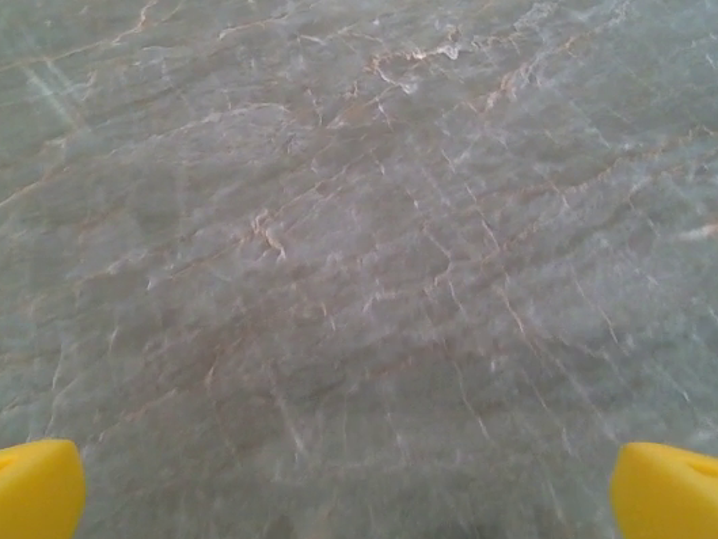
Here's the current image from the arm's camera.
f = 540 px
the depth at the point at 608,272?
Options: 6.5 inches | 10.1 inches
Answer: 6.5 inches
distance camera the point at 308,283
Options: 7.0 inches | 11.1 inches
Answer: 7.0 inches
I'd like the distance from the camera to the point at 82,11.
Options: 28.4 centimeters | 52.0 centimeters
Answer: 28.4 centimeters
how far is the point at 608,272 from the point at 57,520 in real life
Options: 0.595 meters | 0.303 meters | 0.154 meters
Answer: 0.154 meters
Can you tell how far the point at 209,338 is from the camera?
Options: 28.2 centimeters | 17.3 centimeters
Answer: 17.3 centimeters
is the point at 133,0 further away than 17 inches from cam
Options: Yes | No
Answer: No
